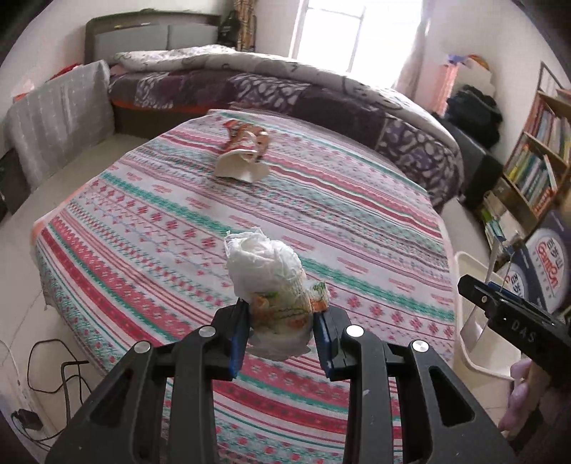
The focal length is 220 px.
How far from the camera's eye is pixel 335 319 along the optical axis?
0.085 metres

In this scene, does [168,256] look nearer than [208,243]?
Yes

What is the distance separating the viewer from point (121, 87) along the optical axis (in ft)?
2.364

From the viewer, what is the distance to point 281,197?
0.310 m

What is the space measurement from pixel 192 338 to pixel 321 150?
0.427 metres

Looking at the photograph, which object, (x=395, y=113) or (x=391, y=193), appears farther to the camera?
(x=395, y=113)

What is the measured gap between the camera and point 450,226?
0.836 metres

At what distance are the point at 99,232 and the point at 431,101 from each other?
9.288 feet

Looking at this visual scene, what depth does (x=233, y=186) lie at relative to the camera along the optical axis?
309 mm

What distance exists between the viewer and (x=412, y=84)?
1609 mm

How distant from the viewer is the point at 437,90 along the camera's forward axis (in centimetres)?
150.3

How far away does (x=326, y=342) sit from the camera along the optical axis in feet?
0.237

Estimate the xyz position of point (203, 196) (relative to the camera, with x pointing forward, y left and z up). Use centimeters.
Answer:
(28.5, 10.7, 5.6)

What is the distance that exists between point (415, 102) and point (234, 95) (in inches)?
89.64

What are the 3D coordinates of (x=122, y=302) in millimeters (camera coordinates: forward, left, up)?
(168, 157, -65)

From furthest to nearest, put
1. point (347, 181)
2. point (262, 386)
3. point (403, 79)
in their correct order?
point (403, 79)
point (347, 181)
point (262, 386)

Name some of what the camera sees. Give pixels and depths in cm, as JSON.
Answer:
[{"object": "patterned cloth", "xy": [150, 221], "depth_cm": 24.1}]

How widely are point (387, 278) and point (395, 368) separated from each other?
8.00 inches
